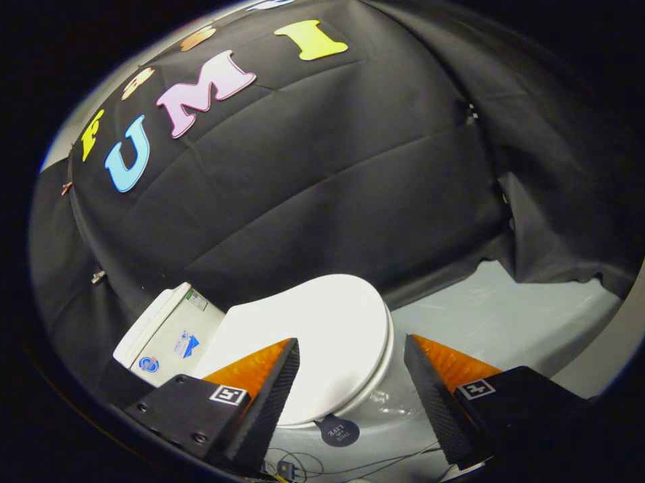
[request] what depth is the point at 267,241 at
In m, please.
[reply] about 0.713 meters
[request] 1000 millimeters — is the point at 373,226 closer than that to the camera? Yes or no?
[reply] yes
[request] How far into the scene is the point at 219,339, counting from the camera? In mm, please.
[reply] about 434 millimeters
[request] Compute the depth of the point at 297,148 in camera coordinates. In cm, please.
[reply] about 59.0 centimeters
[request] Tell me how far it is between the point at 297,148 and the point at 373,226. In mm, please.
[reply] about 360 millimeters
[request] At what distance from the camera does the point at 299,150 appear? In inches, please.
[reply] about 23.3 inches
